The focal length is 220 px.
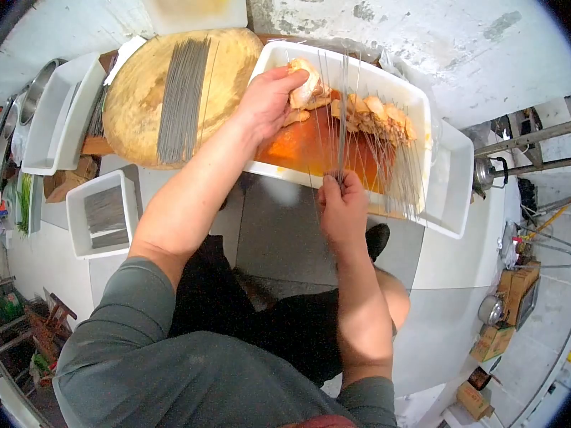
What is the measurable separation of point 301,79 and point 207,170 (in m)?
0.176

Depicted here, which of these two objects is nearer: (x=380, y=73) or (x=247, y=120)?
(x=247, y=120)

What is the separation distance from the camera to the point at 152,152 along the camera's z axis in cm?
40.6

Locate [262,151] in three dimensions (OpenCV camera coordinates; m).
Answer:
(-0.054, -0.147, 0.499)

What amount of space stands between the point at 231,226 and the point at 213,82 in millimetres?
511

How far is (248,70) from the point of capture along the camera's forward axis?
1.387ft

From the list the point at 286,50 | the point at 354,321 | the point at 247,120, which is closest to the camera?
the point at 247,120

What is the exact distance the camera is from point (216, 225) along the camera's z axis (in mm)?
788

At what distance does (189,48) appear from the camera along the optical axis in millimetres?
411

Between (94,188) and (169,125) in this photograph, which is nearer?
(169,125)

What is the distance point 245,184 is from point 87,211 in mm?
718

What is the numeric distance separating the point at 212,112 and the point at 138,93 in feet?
0.785

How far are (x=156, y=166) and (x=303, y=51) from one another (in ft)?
1.358

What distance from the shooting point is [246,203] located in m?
0.809

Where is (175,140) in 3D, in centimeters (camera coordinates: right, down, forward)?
(-23.5, -15.9, 41.0)

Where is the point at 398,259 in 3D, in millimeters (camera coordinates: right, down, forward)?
(477, 190, 823)

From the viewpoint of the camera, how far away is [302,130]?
49.4 cm

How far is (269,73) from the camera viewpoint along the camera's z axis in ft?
0.893

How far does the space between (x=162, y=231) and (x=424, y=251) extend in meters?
1.001

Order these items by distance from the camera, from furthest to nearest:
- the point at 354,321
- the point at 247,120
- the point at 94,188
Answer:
the point at 94,188
the point at 354,321
the point at 247,120

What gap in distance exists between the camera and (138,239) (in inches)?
9.32

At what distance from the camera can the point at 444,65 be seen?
424 millimetres

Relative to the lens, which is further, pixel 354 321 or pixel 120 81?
pixel 120 81
